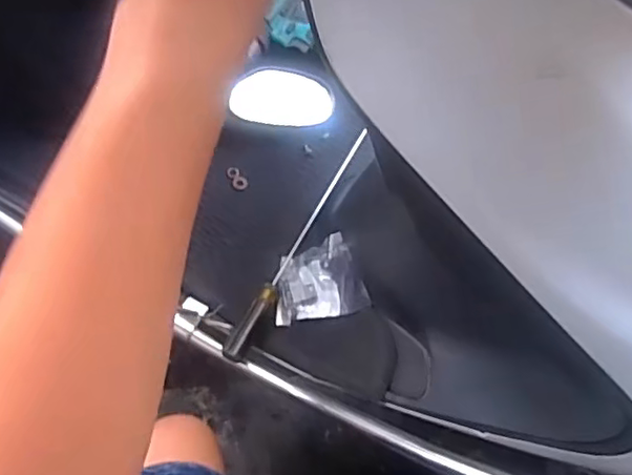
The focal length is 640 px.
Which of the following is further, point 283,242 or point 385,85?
point 283,242

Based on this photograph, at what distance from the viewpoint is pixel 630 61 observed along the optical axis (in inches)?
10.61

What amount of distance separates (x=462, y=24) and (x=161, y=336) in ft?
0.598

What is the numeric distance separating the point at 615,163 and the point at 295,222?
0.546 m

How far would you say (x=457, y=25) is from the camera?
0.905 ft

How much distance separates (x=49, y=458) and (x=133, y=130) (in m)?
0.118

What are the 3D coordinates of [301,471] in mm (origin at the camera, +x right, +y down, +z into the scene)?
(-20, 336, 920)

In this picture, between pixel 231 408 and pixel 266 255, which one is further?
pixel 231 408

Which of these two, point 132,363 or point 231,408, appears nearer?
point 132,363

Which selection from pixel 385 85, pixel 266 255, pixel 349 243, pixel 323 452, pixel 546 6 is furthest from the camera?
pixel 323 452

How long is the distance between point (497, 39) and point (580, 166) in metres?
0.070

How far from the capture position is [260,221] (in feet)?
2.626

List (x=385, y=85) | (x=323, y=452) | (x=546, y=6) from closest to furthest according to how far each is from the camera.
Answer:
(x=546, y=6), (x=385, y=85), (x=323, y=452)

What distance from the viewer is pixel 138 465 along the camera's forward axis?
0.253m

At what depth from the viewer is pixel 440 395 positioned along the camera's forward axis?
1.820ft

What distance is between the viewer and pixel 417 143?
303mm

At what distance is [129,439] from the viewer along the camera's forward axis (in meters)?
0.246

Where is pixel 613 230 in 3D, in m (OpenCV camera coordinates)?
(0.143, -0.003, 0.308)

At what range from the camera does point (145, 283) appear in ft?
0.779

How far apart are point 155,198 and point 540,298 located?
211mm

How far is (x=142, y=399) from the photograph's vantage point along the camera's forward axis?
0.249m

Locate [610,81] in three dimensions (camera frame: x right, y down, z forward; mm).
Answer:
(126, -67, 273)

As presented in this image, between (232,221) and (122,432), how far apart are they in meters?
0.556
